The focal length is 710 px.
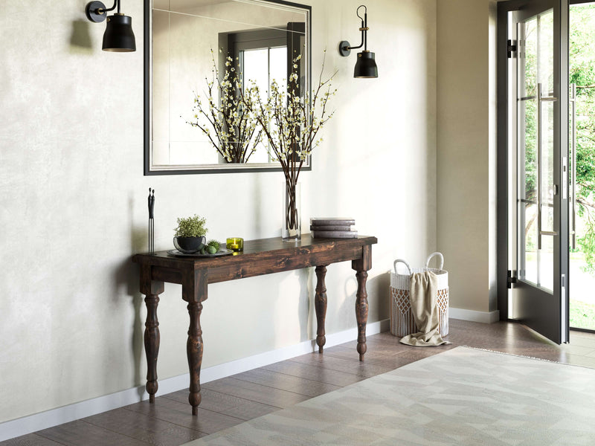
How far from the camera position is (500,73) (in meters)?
5.55

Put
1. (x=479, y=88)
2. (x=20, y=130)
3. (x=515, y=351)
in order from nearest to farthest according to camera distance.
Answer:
(x=20, y=130) < (x=515, y=351) < (x=479, y=88)

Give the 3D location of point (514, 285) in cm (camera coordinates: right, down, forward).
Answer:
(171, 49, 559)

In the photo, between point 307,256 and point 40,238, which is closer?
point 40,238

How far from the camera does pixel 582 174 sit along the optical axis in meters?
6.92

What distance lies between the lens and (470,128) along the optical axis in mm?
5641

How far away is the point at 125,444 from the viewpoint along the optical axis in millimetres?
3104

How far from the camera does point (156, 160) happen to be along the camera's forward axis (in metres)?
3.71

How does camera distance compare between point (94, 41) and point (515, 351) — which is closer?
point (94, 41)

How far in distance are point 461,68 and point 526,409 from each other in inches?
120

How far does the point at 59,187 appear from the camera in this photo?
3.29 meters

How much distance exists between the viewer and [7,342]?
3127 mm

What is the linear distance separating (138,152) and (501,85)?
3.17m

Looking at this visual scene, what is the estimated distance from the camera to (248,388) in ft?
12.9

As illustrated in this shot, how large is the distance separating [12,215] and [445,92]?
148 inches

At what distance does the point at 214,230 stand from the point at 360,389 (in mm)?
1197

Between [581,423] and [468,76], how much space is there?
312cm

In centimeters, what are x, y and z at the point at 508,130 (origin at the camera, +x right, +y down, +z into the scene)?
(165, -73, 557)

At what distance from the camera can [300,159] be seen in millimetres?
4461

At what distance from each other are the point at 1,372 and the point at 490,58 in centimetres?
417

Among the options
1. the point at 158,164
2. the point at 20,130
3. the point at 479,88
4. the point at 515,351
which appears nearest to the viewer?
the point at 20,130

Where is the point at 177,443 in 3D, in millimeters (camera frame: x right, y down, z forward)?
(-527, 968, 3115)

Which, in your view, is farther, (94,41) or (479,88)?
(479,88)
